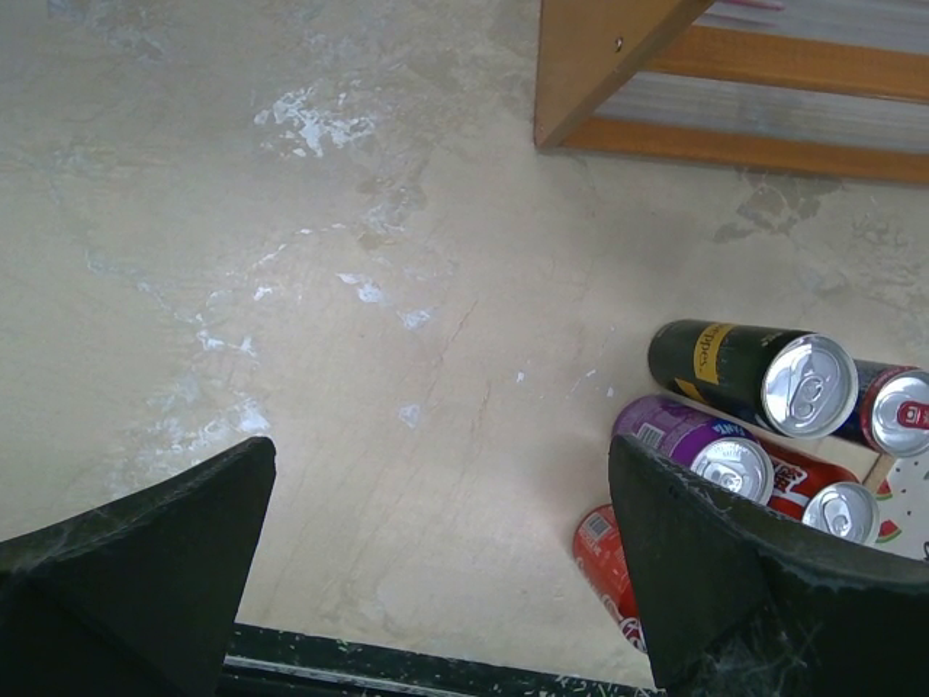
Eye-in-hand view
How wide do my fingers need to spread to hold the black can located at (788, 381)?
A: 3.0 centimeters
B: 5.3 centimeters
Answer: B
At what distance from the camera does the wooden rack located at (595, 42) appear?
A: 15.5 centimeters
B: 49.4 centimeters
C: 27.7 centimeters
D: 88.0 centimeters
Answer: C
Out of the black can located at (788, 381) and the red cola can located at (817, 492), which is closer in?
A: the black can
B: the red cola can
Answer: A
